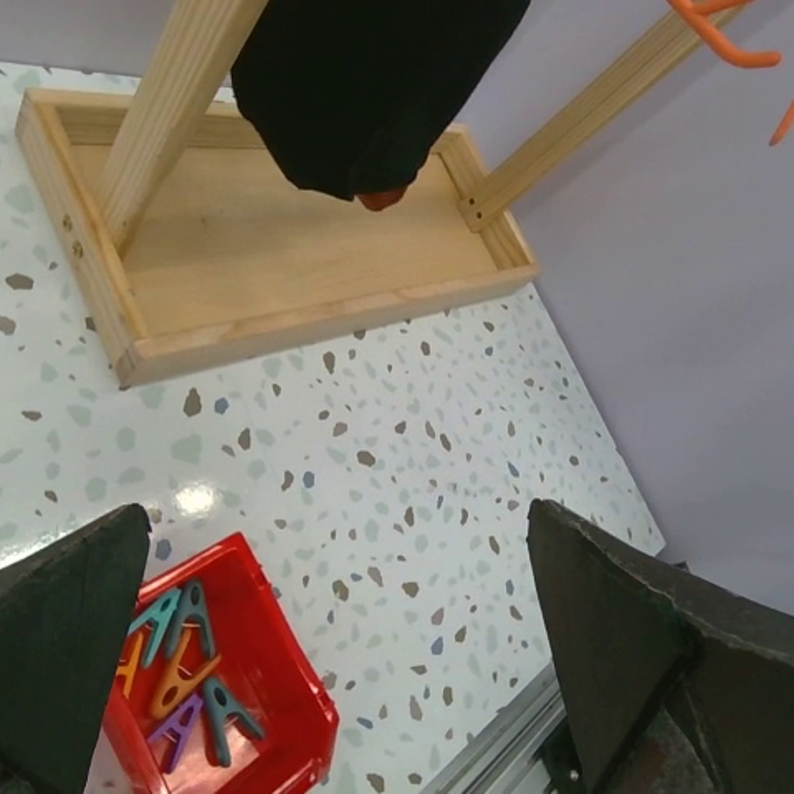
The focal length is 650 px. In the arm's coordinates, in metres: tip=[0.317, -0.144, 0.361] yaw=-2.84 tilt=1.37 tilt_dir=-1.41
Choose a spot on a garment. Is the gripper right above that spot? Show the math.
Garment: at (351, 86)
Going straight down, the gripper lands at: (40, 659)
Error right in the picture: about 0.062 m
Error up in the picture: about 0.306 m
Picture right, in the arm's axes = (cos(yaw), sin(yaw)) = (cos(-2.84), sin(-2.84)) = (-0.955, -0.297)
Picture up, in the arm's axes = (-sin(yaw), cos(yaw)) = (0.297, -0.955)
Move = error right * picture right + error up * picture up = 0.062 * (-0.955, -0.297) + 0.306 * (0.297, -0.955) = (0.032, -0.311) m
Goal = tip + move = (0.317, -0.144) + (0.032, -0.311) = (0.349, -0.455) m
Length of the move = sqrt(0.032^2 + (-0.311)^2) = 0.313 m
Lined up (within 0.02 m)? 0.313 >= 0.02, so no
